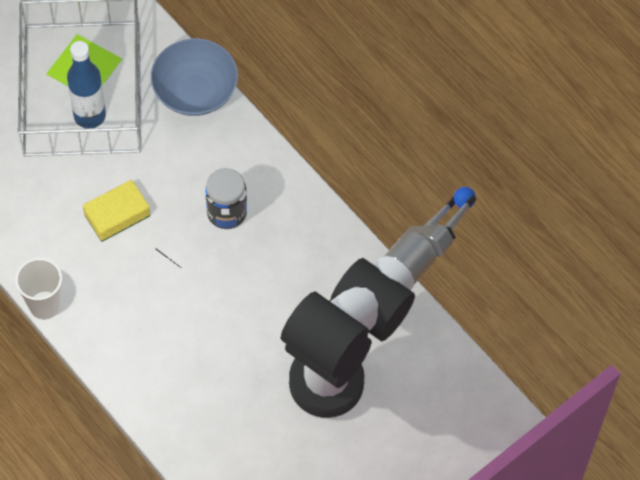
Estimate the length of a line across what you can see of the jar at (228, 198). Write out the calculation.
Real size ≈ 7.0 cm
Endpoints: (206, 198), (246, 198)
Size in the image = 246 - 206 = 40 px
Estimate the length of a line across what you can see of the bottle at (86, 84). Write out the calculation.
Real size ≈ 5.8 cm
Endpoints: (68, 87), (101, 82)
Size in the image = sqrt((101 - 68)^2 + (87 - 82)^2) = 33 px
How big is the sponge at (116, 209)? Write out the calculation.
Real size ≈ 10.5 cm
Endpoints: (90, 224), (142, 196)
Size in the image = sqrt((142 - 90)^2 + (224 - 196)^2) = 59 px
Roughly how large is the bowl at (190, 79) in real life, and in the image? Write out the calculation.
Real size ≈ 15.2 cm
Endpoints: (165, 105), (222, 48)
Size in the image = sqrt((222 - 165)^2 + (105 - 48)^2) = 81 px
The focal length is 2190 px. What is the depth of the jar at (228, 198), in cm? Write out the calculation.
Depth = focal length * real size / size in the image = 2190 * 7.0 / 40 = 383.2 cm
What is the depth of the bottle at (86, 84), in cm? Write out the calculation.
Depth = focal length * real size / size in the image = 2190 * 5.8 / 33 = 384.9 cm
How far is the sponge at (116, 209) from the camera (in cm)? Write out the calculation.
Depth = focal length * real size / size in the image = 2190 * 10.5 / 59 = 389.7 cm
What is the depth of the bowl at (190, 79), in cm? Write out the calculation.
Depth = focal length * real size / size in the image = 2190 * 15.2 / 81 = 411.0 cm
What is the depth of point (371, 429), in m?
3.733
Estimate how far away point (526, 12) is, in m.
5.133
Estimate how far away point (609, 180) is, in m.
4.939
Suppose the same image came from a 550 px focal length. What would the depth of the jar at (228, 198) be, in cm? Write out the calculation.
Depth = focal length * real size / size in the image = 550 * 7.0 / 40 = 96.2 cm
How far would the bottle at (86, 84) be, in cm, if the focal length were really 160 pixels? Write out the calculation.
Depth = focal length * real size / size in the image = 160 * 5.8 / 33 = 28.1 cm
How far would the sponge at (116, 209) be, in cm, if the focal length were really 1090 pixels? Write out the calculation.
Depth = focal length * real size / size in the image = 1090 * 10.5 / 59 = 194.0 cm
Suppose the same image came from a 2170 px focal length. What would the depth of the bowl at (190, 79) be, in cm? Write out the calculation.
Depth = focal length * real size / size in the image = 2170 * 15.2 / 81 = 407.2 cm
